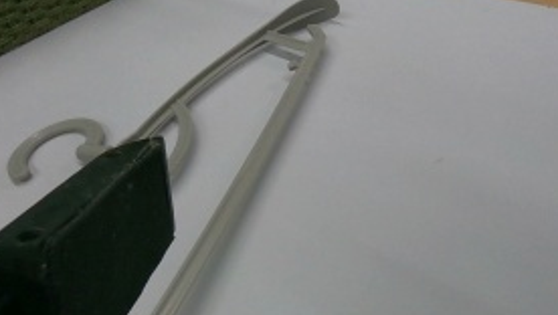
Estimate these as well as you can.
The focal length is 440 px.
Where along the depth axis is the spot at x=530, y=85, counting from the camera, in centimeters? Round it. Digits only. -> 29
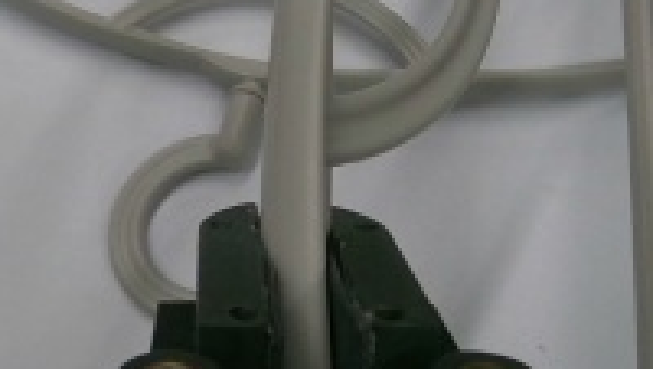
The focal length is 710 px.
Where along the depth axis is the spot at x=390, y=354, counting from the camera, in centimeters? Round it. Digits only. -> 8
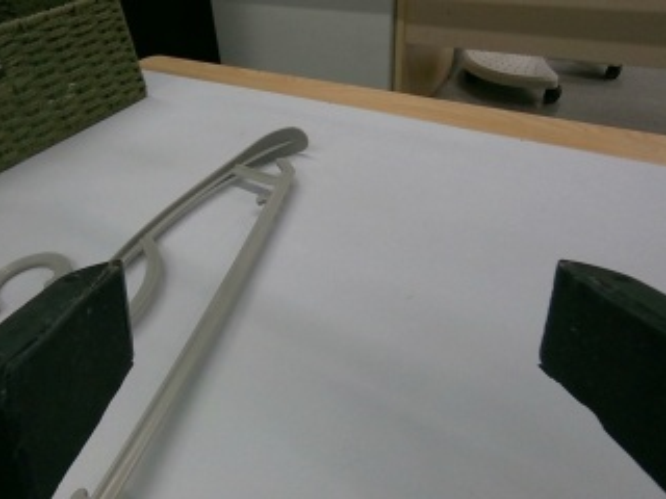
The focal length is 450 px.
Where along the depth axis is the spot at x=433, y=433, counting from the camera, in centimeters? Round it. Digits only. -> 22
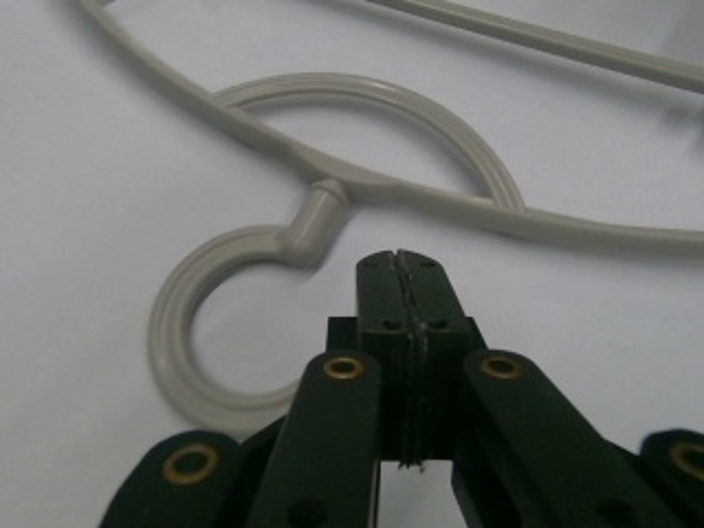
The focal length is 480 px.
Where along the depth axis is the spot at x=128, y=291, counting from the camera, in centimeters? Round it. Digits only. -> 15
